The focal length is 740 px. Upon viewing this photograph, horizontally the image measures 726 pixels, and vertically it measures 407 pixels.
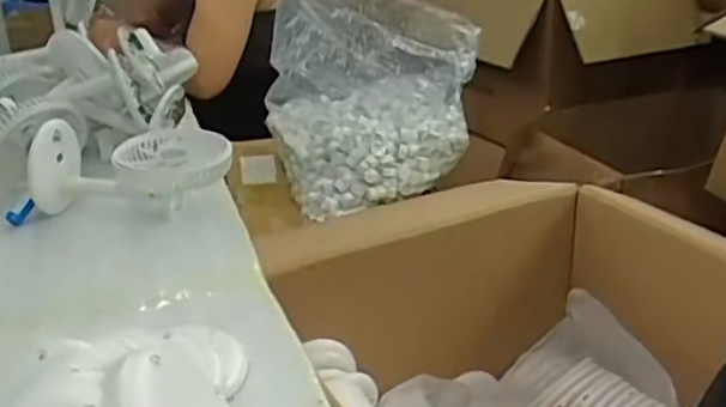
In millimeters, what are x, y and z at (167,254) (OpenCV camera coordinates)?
(-212, 55, 808)

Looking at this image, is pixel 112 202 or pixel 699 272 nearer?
pixel 112 202

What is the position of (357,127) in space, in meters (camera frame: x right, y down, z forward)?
(-0.008, -0.110, 1.082)

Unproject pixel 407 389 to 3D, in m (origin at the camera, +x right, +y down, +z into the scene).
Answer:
(0.056, 0.234, 0.936)

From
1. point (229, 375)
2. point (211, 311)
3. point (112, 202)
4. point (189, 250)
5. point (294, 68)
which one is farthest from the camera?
point (294, 68)

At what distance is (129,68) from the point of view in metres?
1.09

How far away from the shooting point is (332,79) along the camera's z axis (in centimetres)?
119.4

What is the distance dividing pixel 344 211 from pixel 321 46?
37.3 cm

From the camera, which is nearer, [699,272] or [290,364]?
[290,364]

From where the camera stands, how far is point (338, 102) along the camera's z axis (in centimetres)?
122.9

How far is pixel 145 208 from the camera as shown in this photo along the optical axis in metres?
0.87

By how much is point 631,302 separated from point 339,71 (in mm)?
567

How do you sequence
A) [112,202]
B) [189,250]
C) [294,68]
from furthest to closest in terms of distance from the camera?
[294,68] → [112,202] → [189,250]

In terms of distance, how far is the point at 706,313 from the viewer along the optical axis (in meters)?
1.13

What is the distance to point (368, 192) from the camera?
105.5cm

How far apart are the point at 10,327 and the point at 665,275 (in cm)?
86.2

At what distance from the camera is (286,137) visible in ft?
3.92

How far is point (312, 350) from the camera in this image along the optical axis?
86.5cm

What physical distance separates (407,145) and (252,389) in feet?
1.77

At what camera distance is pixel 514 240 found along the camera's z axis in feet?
3.11

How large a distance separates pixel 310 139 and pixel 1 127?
440 millimetres

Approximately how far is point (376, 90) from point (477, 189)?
24.7 cm

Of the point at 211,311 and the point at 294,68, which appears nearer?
the point at 211,311
